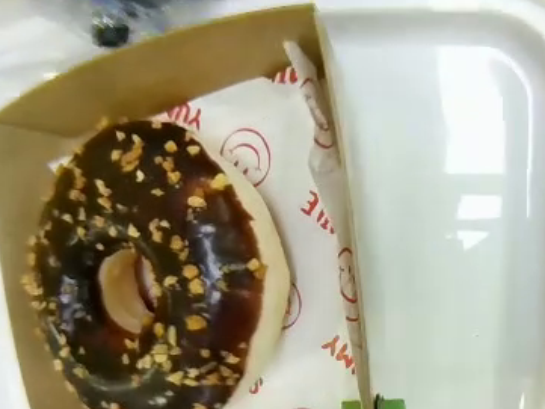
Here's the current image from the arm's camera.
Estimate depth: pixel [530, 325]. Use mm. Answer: Around 170 mm.
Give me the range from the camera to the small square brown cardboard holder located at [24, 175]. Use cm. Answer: Around 18.0 cm.
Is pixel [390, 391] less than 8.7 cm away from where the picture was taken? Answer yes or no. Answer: No.
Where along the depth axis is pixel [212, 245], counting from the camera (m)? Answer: Around 0.135 m.
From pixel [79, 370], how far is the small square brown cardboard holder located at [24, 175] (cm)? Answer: Around 7.3 cm.
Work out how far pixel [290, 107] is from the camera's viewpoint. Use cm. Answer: Around 15.5 cm.
